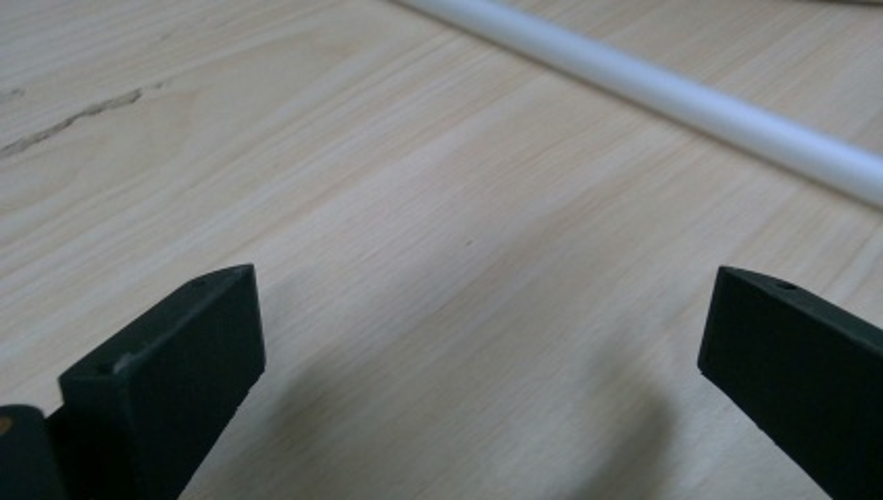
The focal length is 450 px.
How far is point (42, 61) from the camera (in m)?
0.154
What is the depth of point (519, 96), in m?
0.149
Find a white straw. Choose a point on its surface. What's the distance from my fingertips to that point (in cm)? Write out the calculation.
Where the fingertips would meet: at (482, 276), depth ≈ 11.2 cm
White straw: at (669, 98), depth ≈ 14.3 cm
Forward = object depth - fingertip depth = 14.3 - 11.2 = 3.1 cm
Right of the fingertips ≈ 6.3 cm
Down from the fingertips ≈ -5.5 cm
Total distance = sqrt(forward^2 + right^2 + down^2) = sqrt(3.1^2 + 6.3^2 + (-5.5)^2) = 8.9 cm
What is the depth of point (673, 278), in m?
0.118
